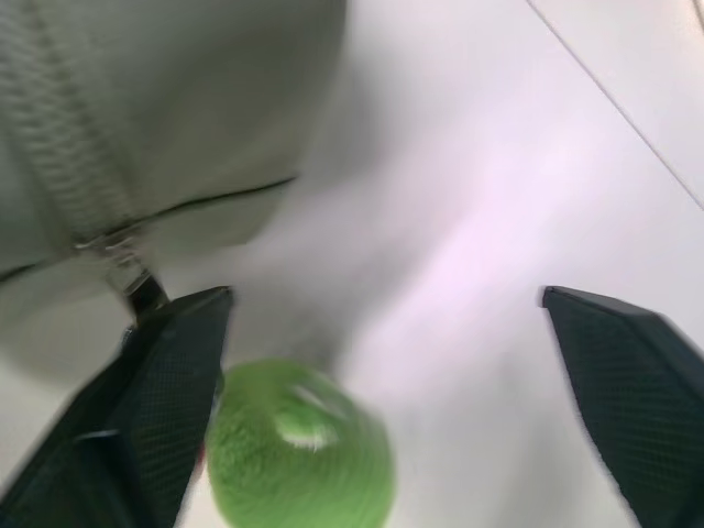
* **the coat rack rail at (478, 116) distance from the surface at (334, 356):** not in the image
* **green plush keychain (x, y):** (300, 461)
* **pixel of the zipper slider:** (122, 255)
